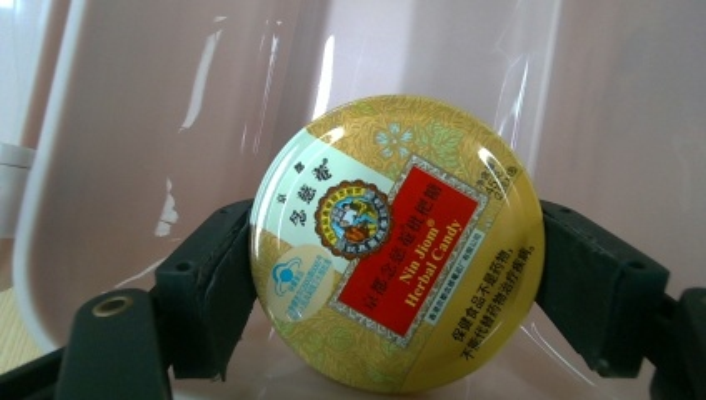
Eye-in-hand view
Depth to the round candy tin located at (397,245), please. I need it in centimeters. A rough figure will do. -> 8 centimetres
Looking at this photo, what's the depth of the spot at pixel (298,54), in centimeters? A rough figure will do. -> 21 centimetres
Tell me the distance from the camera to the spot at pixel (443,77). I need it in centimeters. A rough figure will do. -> 21 centimetres
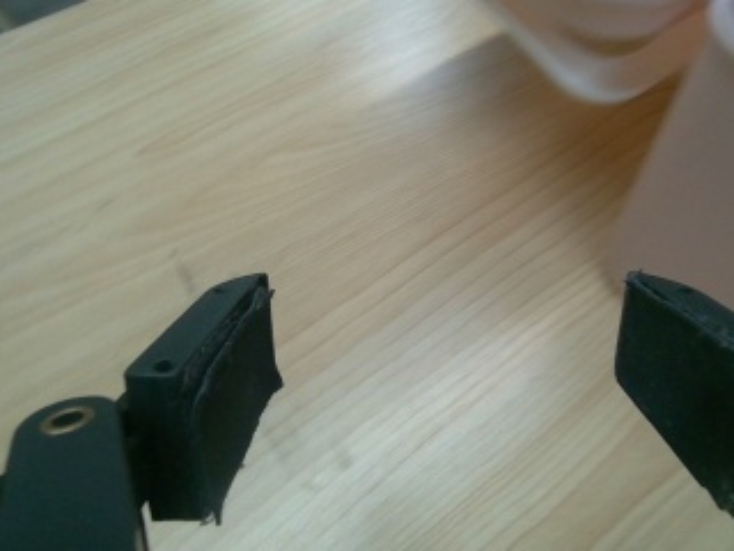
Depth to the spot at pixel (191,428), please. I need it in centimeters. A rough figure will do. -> 7 centimetres
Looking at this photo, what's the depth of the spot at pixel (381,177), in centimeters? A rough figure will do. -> 27 centimetres
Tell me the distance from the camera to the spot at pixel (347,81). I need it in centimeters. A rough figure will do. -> 31 centimetres
